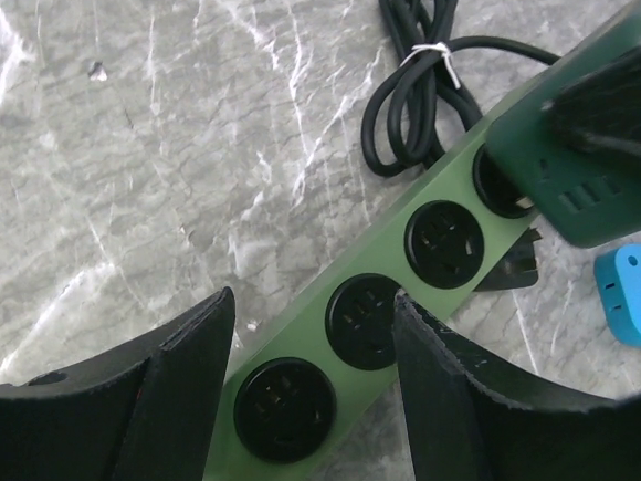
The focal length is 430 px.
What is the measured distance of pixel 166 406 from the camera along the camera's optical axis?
0.090 m

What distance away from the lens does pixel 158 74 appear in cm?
24.2

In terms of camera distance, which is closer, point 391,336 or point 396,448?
point 391,336

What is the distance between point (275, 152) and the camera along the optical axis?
0.775 feet

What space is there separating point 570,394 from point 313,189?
0.581 feet

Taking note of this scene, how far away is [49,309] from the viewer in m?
0.186

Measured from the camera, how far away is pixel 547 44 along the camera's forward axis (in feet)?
1.030

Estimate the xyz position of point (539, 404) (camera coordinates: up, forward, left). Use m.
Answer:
(-0.023, 0.060, -0.031)

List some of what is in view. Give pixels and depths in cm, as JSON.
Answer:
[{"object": "plug", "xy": [597, 166], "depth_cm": 12.7}, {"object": "light green power strip", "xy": [403, 282], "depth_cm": 17.1}]

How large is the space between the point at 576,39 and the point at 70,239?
0.365 m

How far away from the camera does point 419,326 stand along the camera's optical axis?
11.1 cm

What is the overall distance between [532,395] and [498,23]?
1.051 feet

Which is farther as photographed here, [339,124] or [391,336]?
[339,124]

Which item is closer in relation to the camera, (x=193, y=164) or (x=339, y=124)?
(x=193, y=164)

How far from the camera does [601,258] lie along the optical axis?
0.243m

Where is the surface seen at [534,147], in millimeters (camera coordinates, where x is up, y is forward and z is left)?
(30, 137, -68)

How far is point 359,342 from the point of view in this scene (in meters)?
0.160

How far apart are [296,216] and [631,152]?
0.147 metres
